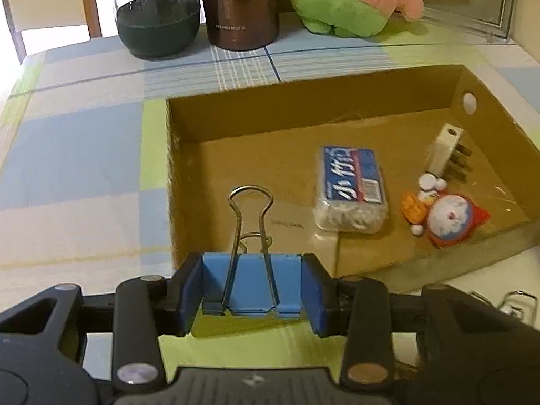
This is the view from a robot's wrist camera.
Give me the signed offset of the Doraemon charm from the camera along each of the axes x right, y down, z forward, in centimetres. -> 15.7, 4.3, 28.7
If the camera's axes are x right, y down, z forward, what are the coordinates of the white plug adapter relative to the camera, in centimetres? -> 18.0, -1.7, 33.7
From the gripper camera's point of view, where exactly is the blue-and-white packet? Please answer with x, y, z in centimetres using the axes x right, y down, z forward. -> 8.0, 1.9, 31.3
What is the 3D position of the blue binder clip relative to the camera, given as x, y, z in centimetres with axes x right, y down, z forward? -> -0.1, 4.4, 14.2
